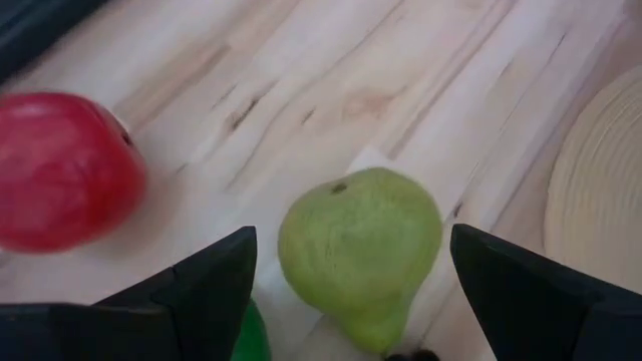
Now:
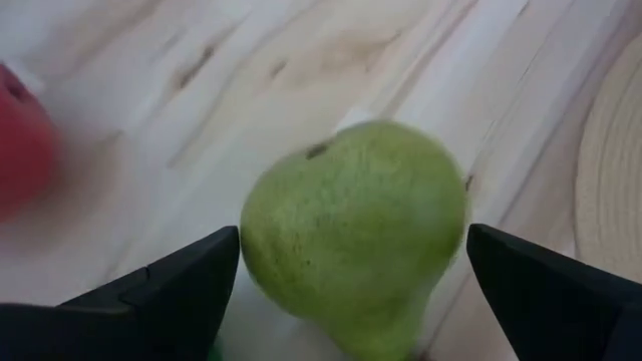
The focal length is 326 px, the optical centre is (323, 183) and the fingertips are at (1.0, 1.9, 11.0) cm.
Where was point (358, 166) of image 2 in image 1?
[372, 203]
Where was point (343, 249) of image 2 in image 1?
[357, 259]
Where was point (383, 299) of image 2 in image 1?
[385, 294]
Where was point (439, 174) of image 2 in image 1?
[424, 210]
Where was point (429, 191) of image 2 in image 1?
[417, 221]
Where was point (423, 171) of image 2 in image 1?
[414, 208]
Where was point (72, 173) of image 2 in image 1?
[151, 195]
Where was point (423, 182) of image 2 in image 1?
[414, 215]
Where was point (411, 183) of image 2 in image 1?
[405, 215]
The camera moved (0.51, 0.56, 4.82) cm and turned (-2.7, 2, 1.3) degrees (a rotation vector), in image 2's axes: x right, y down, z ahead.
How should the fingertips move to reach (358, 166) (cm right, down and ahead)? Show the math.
Same point in image 1: (372, 203)
Lens distortion: small, but the parallax is too slight for a reliable depth
Depth by eye ≈ 9.9 cm
Right of the camera = (x - centre x) × depth / focal length = (358 - 323) × 9.9 / 326 = 1.1 cm
Down from the camera = (y - centre y) × depth / focal length = (166 - 183) × 9.9 / 326 = -0.5 cm
From the fingertips = (right, down, depth) - fingertips = (1.1, -0.5, 9.9) - (1.0, 1.9, 11.0) = (0.1, -2.4, -1.1) cm
Would the fingertips close on that exact spot? no
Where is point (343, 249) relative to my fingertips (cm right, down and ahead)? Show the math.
Same point in image 1: (357, 259)
Lens distortion: small, but the parallax is too slight for a reliable depth
Depth by eye ≈ 9.7 cm
Right of the camera = (x - centre x) × depth / focal length = (343 - 323) × 9.7 / 326 = 0.6 cm
Down from the camera = (y - centre y) × depth / focal length = (249 - 183) × 9.7 / 326 = 2.0 cm
From the fingertips = (right, down, depth) - fingertips = (0.6, 2.0, 9.7) - (1.0, 1.9, 11.0) = (-0.4, 0.1, -1.3) cm
Would the fingertips close on that exact spot? yes
